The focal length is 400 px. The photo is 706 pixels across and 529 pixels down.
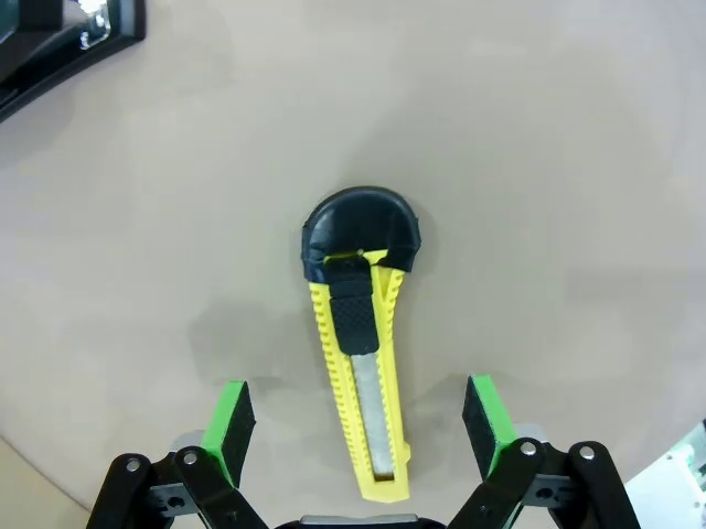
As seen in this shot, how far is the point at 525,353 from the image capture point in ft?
0.467

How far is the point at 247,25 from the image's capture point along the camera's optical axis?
0.340ft

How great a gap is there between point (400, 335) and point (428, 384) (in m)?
0.025

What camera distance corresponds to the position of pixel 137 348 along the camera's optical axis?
0.491 feet

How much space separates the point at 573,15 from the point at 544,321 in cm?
10.9

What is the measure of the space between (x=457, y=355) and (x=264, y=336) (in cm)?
7.2

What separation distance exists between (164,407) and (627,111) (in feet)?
0.728

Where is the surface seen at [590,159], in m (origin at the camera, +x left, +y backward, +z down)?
(-0.079, -0.114, -0.038)

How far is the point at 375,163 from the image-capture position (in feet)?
0.391

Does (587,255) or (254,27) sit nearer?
(254,27)

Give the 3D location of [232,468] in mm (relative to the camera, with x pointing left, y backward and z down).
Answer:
(35, -102, 57)

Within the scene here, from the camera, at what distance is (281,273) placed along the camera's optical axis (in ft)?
0.440

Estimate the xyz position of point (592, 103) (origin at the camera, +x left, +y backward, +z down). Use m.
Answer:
(-0.078, -0.107, -0.056)

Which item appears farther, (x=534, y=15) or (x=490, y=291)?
(x=490, y=291)

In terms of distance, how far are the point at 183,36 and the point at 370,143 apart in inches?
2.80

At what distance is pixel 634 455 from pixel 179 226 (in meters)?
0.252

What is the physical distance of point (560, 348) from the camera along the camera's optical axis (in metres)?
0.141

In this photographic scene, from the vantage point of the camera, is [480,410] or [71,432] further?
[71,432]

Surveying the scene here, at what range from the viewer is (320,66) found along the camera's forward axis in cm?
10.8

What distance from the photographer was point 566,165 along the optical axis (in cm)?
11.6

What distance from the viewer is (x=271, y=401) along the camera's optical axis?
0.511 ft
